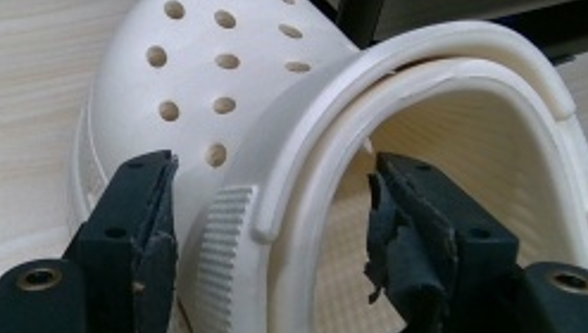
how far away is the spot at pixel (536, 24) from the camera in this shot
Approximately 29.3 cm.
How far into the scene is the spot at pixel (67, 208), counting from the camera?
Approximately 18.2 cm.
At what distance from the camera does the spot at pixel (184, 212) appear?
Approximately 11.8 cm.
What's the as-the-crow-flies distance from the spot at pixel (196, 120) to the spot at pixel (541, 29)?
Approximately 22.5 cm.
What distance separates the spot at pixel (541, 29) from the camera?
Approximately 29.0 cm.
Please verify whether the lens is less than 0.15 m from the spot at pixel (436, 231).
Yes.
